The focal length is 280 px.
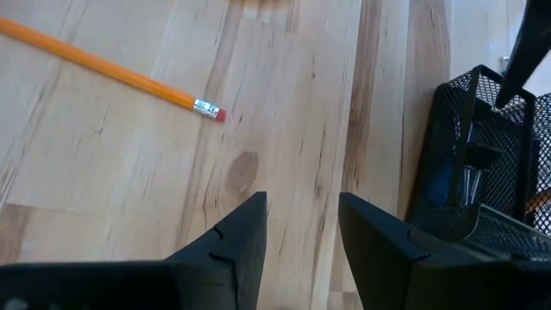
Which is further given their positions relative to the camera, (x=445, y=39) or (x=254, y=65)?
(x=445, y=39)

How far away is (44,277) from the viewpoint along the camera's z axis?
3.3 centimetres

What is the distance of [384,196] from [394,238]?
0.13m

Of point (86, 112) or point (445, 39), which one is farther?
point (445, 39)

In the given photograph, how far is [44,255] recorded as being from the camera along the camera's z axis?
0.441 feet

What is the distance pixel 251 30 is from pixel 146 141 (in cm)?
10.0

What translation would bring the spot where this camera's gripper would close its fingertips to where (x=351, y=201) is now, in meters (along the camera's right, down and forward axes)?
(0.013, -0.003, -0.015)

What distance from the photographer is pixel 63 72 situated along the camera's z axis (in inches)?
5.99

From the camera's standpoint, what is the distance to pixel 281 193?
17.2cm

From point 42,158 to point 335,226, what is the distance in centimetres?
16.7

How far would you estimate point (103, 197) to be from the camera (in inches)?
5.74

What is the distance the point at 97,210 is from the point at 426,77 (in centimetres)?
24.5

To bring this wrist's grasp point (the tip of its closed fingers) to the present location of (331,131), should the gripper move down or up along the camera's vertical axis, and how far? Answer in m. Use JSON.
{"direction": "up", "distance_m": 0.035}

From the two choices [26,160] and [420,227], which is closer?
[26,160]

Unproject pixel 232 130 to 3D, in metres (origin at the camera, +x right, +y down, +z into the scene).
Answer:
(-0.030, -0.016, 0.172)

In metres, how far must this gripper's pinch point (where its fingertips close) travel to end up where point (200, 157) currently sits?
0.08

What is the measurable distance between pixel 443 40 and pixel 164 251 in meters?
0.27

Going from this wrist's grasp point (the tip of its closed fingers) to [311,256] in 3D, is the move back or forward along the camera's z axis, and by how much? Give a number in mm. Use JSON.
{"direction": "forward", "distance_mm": 61}

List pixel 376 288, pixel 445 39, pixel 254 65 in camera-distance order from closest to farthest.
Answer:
pixel 376 288 < pixel 254 65 < pixel 445 39

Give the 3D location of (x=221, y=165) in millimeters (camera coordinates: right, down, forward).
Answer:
(-35, 6, 166)

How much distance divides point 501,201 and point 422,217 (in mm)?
74

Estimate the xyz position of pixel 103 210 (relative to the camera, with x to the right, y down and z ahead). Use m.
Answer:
(-0.093, 0.029, 0.145)

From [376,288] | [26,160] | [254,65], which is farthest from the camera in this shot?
[254,65]

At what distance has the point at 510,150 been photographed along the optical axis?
0.22 meters

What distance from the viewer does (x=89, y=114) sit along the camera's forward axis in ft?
0.50

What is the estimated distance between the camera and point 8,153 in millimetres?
138

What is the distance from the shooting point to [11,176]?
137 mm
